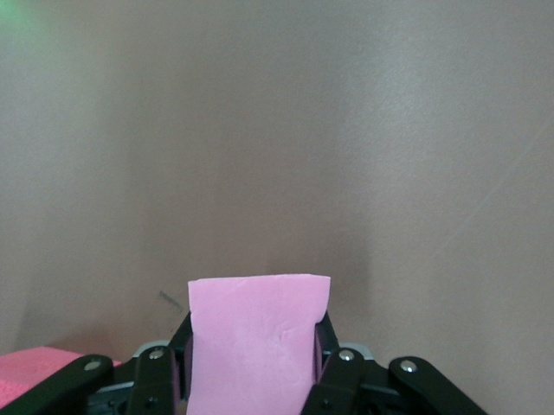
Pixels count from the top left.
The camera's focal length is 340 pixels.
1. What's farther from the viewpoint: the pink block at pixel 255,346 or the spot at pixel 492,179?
The spot at pixel 492,179, I'd say.
